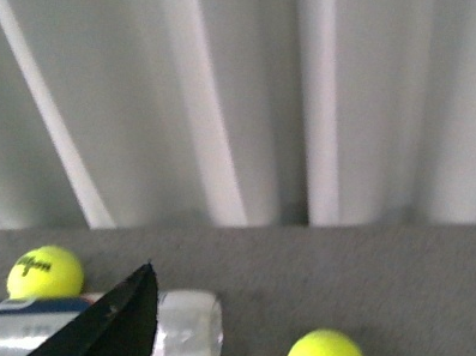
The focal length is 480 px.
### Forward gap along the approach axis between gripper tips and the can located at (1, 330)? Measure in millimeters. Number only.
190

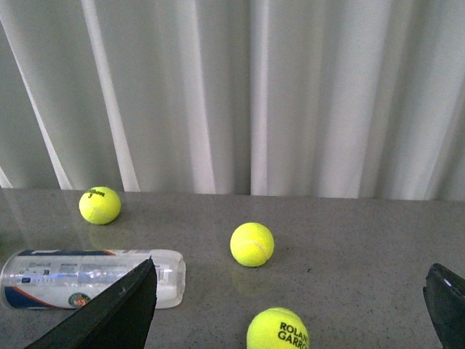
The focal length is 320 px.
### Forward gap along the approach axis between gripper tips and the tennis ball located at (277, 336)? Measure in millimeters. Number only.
138

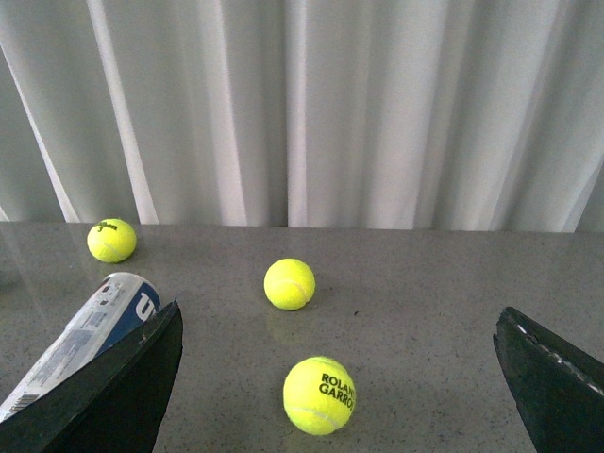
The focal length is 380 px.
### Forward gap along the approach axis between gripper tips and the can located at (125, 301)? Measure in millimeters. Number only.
237

